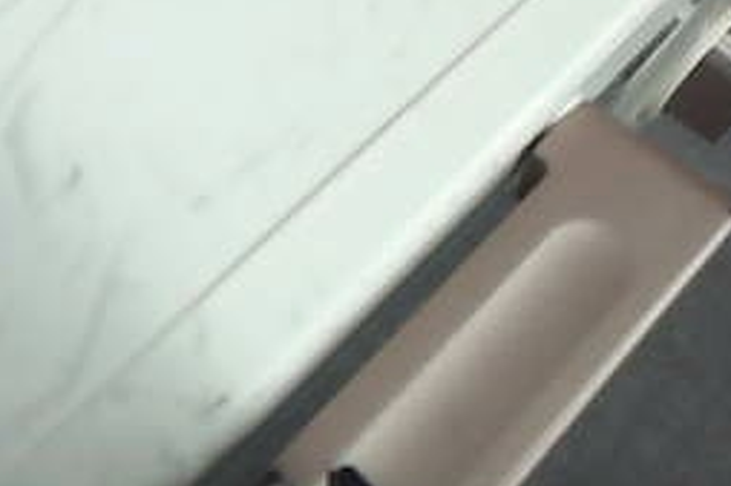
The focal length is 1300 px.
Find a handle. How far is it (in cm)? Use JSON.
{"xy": [453, 412], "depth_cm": 15.1}
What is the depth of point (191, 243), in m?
0.141
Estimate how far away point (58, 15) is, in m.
0.152
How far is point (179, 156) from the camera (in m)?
0.146
